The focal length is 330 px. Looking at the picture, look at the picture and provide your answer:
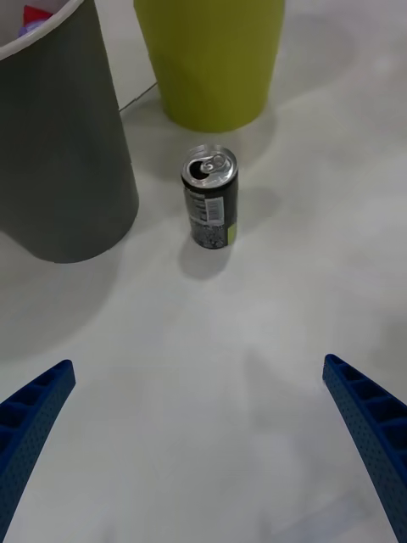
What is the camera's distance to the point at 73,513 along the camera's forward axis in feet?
0.882

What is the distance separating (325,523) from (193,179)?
29.6 centimetres

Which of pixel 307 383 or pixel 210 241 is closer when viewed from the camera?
pixel 307 383

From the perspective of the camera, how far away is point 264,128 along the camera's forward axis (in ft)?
1.516

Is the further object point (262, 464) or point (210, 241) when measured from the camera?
point (210, 241)

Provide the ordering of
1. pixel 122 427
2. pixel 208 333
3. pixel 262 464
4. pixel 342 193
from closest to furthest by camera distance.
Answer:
1. pixel 262 464
2. pixel 122 427
3. pixel 208 333
4. pixel 342 193

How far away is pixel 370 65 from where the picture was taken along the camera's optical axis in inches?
20.08

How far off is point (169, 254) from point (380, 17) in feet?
1.887

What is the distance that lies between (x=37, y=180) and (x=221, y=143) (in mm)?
268

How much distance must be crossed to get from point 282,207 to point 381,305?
0.153 meters

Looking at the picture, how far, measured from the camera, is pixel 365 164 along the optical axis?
1.371 feet

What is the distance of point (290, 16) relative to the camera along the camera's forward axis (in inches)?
23.33

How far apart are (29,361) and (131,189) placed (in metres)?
0.211

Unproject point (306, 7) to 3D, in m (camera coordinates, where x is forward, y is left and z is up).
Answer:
(0.604, -0.191, 0.487)

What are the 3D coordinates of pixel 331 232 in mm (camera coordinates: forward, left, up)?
(375, -145, 47)

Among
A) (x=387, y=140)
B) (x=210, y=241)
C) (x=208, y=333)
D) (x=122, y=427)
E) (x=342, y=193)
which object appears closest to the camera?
(x=122, y=427)

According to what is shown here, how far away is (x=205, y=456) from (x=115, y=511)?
0.273 feet

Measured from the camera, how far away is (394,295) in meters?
0.335

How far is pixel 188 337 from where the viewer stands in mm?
331

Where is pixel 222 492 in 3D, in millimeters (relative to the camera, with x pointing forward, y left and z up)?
(268, -16, -178)

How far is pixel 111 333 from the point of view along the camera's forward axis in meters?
0.339

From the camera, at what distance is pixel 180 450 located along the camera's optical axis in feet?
0.933

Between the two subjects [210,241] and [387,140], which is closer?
[210,241]
